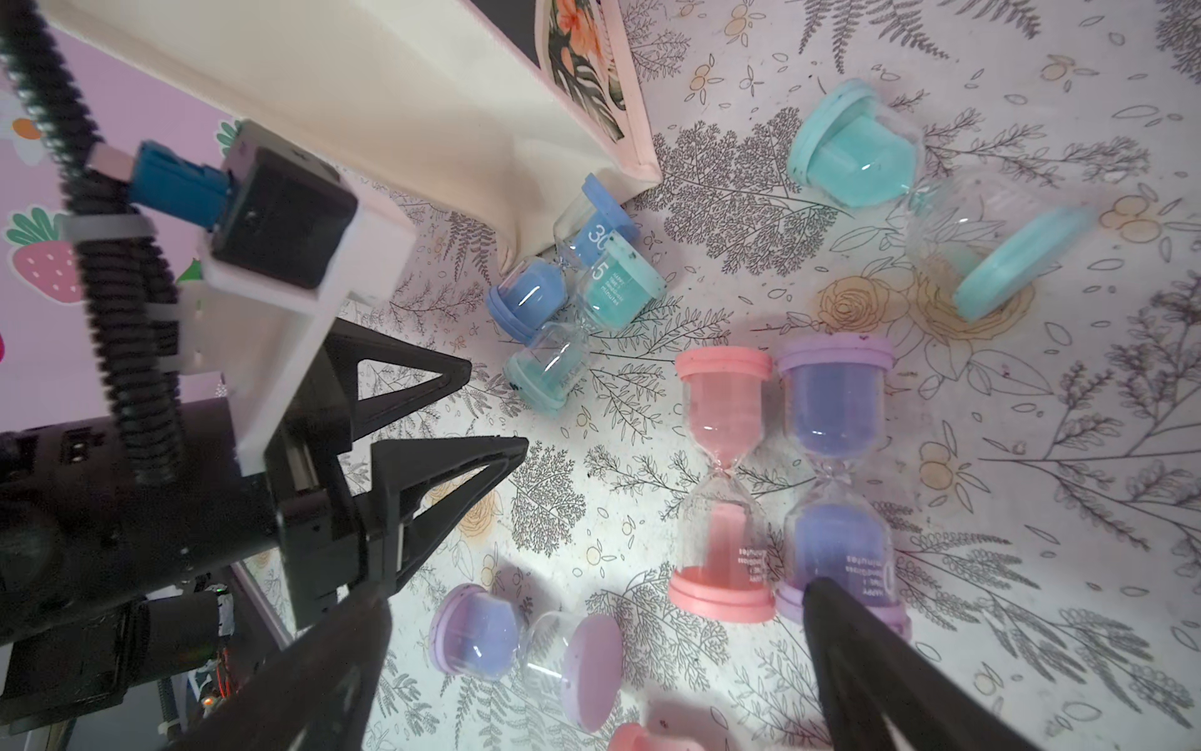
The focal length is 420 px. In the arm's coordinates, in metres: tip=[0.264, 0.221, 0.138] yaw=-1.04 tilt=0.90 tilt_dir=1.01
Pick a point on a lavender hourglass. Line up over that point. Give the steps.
Lavender hourglass: at (525, 649)
Going straight down, the gripper lands at: (708, 566)
Error right in the picture ~ -0.099 m
Error up in the picture ~ -0.044 m
Picture right, in the arm's axes = (cos(yaw), sin(yaw)) = (cos(-1.04), sin(-1.04)) = (0.506, -0.862)
Picture up, in the arm's axes = (-sin(yaw), cos(yaw)) = (0.862, 0.506)
Move = error right * picture right + error up * picture up = -0.099 * (0.506, -0.862) + (-0.044) * (0.862, 0.506) = (-0.088, 0.063) m
Target = tip + move = (0.264, 0.221) + (-0.088, 0.063) = (0.176, 0.284) m
Distance to move = sqrt((-0.088)**2 + 0.063**2) = 0.108 m
Lined up to begin with (within 0.02 m)? 0.108 >= 0.02, so no
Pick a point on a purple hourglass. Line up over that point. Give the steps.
Purple hourglass: at (836, 467)
Going straight down, the gripper lands at: (708, 566)
Error right in the picture ~ 0.050 m
Error up in the picture ~ 0.037 m
Picture right, in the arm's axes = (cos(yaw), sin(yaw)) = (cos(-1.04), sin(-1.04)) = (0.506, -0.862)
Picture up, in the arm's axes = (-sin(yaw), cos(yaw)) = (0.862, 0.506)
Move = error right * picture right + error up * picture up = 0.050 * (0.506, -0.862) + 0.037 * (0.862, 0.506) = (0.057, -0.024) m
Target = tip + move = (0.264, 0.221) + (0.057, -0.024) = (0.321, 0.197) m
Distance to move = sqrt(0.057**2 + (-0.024)**2) = 0.062 m
Lined up to begin with (within 0.02 m)? 0.062 >= 0.02, so no
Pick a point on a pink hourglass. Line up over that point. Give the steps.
Pink hourglass: at (720, 480)
Going straight down, the gripper lands at: (708, 566)
Error right in the picture ~ 0.005 m
Error up in the picture ~ 0.032 m
Picture right, in the arm's axes = (cos(yaw), sin(yaw)) = (cos(-1.04), sin(-1.04)) = (0.506, -0.862)
Picture up, in the arm's axes = (-sin(yaw), cos(yaw)) = (0.862, 0.506)
Move = error right * picture right + error up * picture up = 0.005 * (0.506, -0.862) + 0.032 * (0.862, 0.506) = (0.030, 0.012) m
Target = tip + move = (0.264, 0.221) + (0.030, 0.012) = (0.294, 0.233) m
Distance to move = sqrt(0.030**2 + 0.012**2) = 0.032 m
Lined up to begin with (within 0.02 m)? 0.032 >= 0.02, so no
